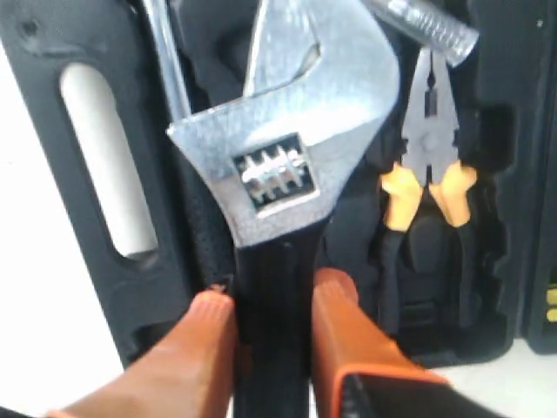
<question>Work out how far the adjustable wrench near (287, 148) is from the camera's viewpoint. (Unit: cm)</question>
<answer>9.3 cm</answer>
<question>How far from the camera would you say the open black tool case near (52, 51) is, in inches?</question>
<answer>6.6 in</answer>
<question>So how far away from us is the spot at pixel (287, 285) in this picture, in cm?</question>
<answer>10.4 cm</answer>
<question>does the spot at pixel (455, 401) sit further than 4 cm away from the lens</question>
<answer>yep</answer>
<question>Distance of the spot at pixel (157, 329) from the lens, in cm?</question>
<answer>22.2 cm</answer>
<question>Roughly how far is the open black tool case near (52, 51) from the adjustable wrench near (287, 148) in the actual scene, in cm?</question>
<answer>12.5 cm</answer>
